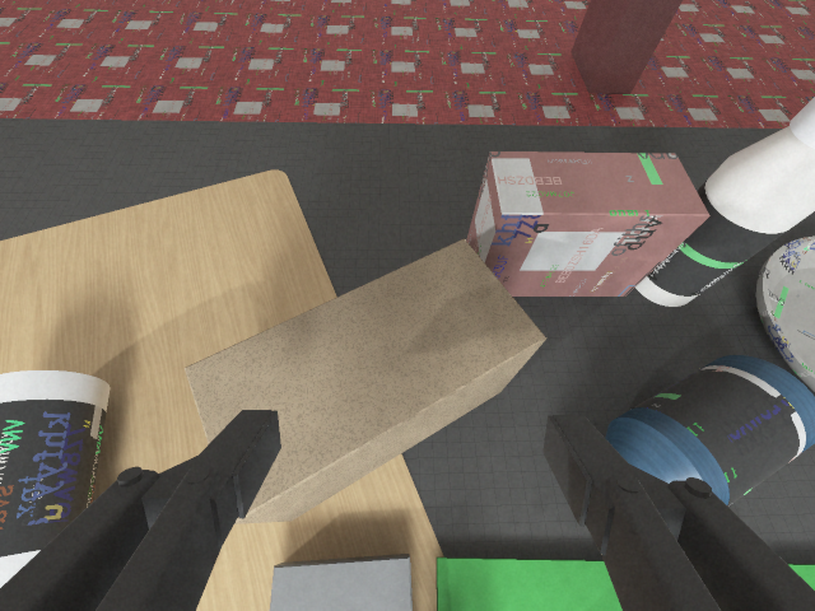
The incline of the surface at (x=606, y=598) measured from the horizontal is 0 degrees.
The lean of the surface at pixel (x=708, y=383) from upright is 40 degrees.
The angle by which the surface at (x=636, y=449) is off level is 50 degrees.
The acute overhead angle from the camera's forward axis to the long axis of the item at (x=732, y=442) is 60 degrees.
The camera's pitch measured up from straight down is 29 degrees.
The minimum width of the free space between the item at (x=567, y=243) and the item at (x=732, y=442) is 6.3 centimetres.
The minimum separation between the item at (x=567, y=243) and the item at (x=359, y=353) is 2.5 centimetres.
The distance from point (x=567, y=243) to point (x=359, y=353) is 14.1 centimetres.
